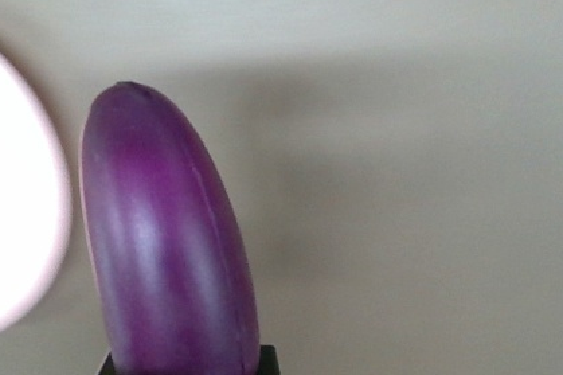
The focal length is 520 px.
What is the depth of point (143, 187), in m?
0.11
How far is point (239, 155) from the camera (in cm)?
28.5
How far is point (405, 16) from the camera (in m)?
0.26
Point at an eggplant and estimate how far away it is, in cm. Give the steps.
Pixel: (174, 284)
Edges: (101, 299), (250, 276)
Size in the image = √((250 − 101)² + (299 − 276)²) = 151 px
True size ≈ 3.4 cm
Depth = focal length × true size ÷ size in the image = 520 × 3.4 ÷ 151 = 11.7 cm
